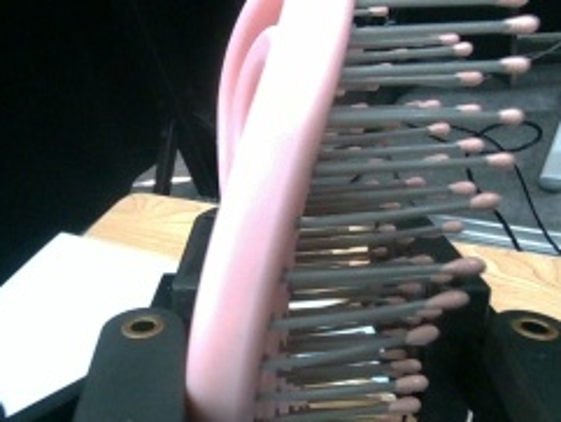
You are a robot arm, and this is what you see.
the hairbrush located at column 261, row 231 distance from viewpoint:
5.8 centimetres
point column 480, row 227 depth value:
120.6 centimetres
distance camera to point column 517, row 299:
33.5 centimetres
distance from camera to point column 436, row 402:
8.1 centimetres
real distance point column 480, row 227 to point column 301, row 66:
123.9 centimetres
